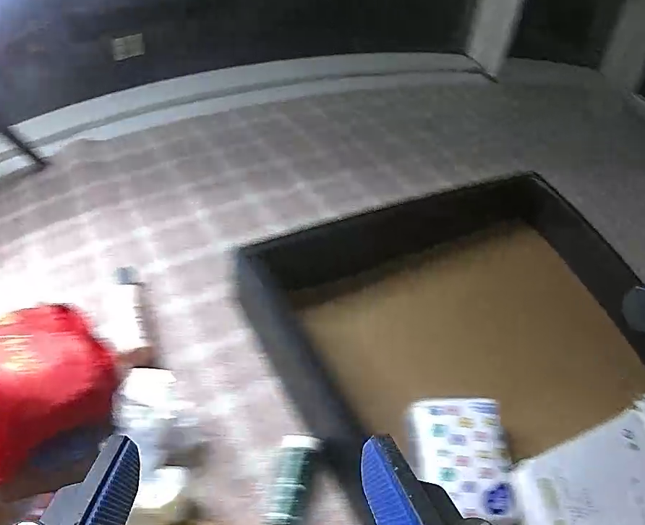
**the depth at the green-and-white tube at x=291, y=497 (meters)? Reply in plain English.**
About 0.202m from the camera.

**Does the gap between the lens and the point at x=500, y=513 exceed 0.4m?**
No

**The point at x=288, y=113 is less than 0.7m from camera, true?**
Yes

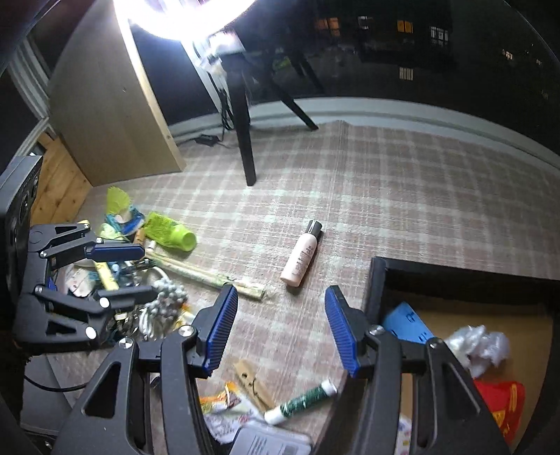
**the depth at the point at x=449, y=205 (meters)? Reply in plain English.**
About 0.206m from the camera.

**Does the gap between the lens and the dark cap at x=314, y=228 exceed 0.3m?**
No

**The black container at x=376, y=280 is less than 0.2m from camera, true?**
Yes

